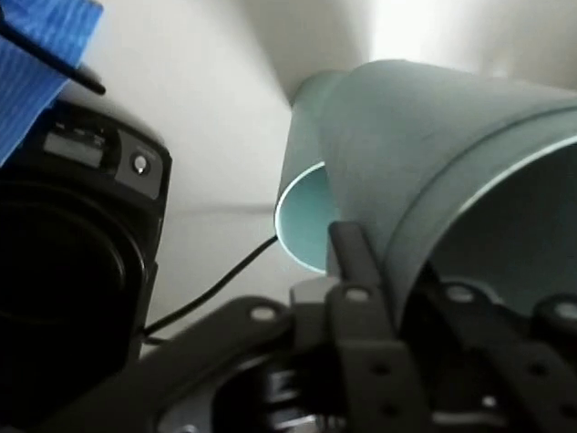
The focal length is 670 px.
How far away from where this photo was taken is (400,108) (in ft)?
0.640

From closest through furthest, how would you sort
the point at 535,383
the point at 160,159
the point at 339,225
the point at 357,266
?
1. the point at 535,383
2. the point at 357,266
3. the point at 339,225
4. the point at 160,159

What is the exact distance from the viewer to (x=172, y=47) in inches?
17.51

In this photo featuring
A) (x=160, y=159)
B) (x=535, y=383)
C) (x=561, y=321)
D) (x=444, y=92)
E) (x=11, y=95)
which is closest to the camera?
(x=535, y=383)

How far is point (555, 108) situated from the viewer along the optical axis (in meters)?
0.146

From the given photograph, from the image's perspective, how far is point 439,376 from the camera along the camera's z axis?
0.131 metres

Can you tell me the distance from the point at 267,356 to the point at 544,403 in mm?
44

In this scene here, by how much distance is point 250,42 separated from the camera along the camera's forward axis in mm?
445

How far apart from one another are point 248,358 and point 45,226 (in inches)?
15.44

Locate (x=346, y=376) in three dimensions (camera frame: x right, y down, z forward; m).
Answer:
(0.008, 0.023, 0.098)

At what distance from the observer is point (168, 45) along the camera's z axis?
0.443 meters

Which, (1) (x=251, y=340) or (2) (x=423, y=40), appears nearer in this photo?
(1) (x=251, y=340)

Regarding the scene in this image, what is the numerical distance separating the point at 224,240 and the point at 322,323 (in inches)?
17.31

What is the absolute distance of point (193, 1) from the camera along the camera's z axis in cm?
42.4

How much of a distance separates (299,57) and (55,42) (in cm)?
16.3

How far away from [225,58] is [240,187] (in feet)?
0.368

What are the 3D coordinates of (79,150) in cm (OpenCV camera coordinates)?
(-14.4, -4.5, 45.1)

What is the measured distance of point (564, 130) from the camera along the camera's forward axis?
0.454ft

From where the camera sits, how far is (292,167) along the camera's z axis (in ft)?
1.230

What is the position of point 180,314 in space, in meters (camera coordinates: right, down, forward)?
(-0.101, 0.091, 0.615)

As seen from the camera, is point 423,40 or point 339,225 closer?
point 339,225

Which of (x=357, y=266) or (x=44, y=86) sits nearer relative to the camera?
(x=357, y=266)

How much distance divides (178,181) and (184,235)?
0.057m
